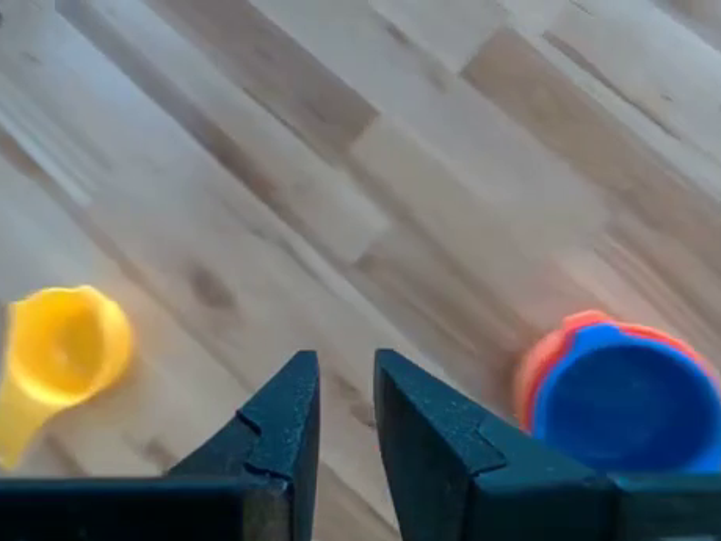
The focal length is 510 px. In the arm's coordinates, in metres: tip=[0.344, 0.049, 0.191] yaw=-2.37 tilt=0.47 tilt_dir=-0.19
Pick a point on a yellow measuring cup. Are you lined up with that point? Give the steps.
Yellow measuring cup: at (68, 352)
Where the gripper would land: (415, 321)
Offset right in the image ≈ -0.227 m
Offset up in the image ≈ -0.024 m
Image right, in the arm's axes = (cos(yaw), sin(yaw)) = (cos(-2.37), sin(-2.37)) = (-0.717, -0.697)
Image up, in the arm's axes = (-sin(yaw), cos(yaw)) = (0.697, -0.717)
Move = offset right × image right + offset up × image up = -0.227 × (-0.717, -0.697) + (-0.024) × (0.697, -0.717) = (0.146, 0.175) m
Goal = tip + move = (0.344, 0.049) + (0.146, 0.175) = (0.490, 0.224) m
Length of the move = √(0.146² + 0.175²) = 0.228 m
Lined up (within 0.02 m)? 0.228 ≥ 0.02, so no
